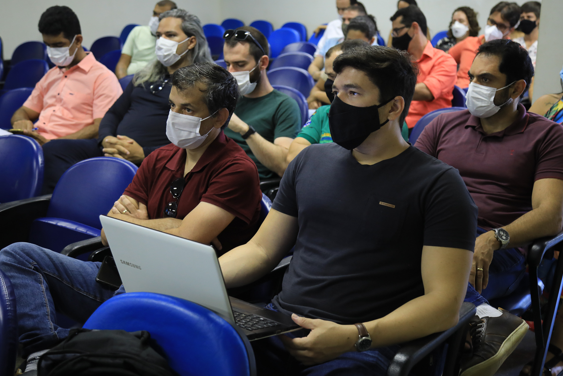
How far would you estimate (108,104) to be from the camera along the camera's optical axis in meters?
3.59

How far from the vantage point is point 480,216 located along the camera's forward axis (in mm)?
2020

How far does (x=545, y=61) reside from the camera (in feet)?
9.73

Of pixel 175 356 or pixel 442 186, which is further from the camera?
pixel 442 186

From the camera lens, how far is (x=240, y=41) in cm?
279

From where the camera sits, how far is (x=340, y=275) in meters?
1.36

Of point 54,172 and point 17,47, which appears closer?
point 54,172

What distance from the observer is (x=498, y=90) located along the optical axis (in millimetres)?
2021

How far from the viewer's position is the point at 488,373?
1385 mm

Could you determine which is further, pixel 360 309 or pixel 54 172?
pixel 54 172

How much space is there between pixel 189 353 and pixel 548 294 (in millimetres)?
1542

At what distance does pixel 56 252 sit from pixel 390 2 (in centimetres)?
723

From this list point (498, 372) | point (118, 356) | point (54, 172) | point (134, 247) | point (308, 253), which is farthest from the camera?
point (54, 172)

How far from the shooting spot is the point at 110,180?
7.33 feet

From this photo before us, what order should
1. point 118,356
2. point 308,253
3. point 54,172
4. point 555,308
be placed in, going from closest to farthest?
point 118,356
point 308,253
point 555,308
point 54,172

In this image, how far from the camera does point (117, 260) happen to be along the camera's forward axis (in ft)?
4.31

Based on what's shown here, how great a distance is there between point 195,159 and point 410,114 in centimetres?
208

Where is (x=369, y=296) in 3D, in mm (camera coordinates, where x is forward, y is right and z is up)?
(1324, 218, -269)

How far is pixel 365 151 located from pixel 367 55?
0.83 feet

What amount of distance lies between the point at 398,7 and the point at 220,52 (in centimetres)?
254

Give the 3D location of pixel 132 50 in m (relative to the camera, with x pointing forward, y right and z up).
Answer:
(5.47, -1.50, 1.38)

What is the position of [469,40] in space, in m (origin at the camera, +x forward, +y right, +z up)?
(5.18, 1.83, 1.44)

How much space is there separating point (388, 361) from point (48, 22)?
321 cm
